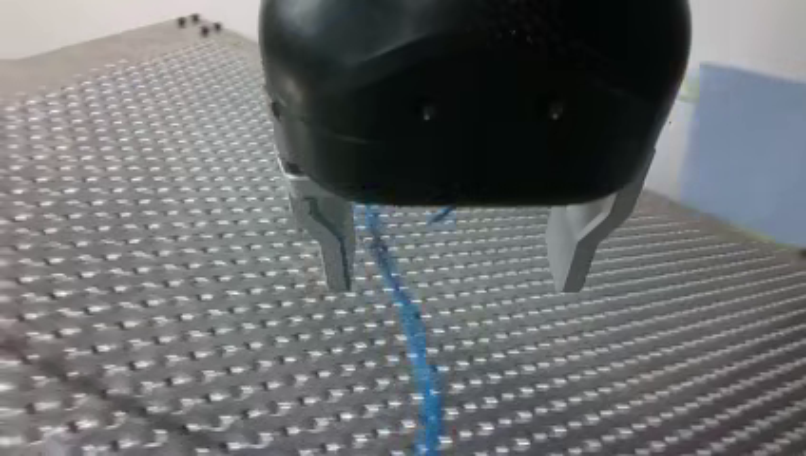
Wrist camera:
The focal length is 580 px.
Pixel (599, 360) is 0.00 m above the tabletop.
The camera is 0.23 m above the tabletop.
